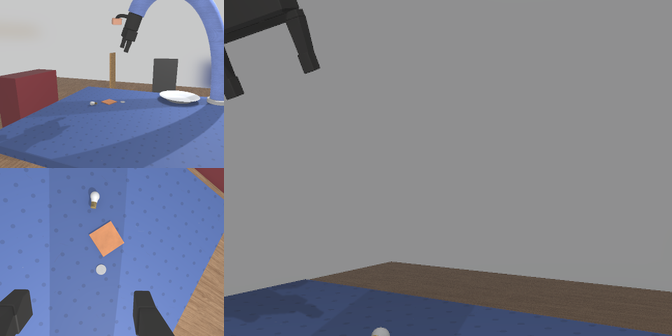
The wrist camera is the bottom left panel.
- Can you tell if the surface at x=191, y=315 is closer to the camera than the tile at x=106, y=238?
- no
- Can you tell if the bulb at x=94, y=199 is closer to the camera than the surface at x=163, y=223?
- yes
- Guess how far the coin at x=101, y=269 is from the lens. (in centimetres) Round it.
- That's 36 cm.
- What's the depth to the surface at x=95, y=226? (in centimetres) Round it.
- It's about 36 cm away.
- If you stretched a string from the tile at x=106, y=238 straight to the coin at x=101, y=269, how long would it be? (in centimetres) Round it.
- Around 7 cm, point to point.
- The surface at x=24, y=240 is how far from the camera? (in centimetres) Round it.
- Looks like 33 cm.
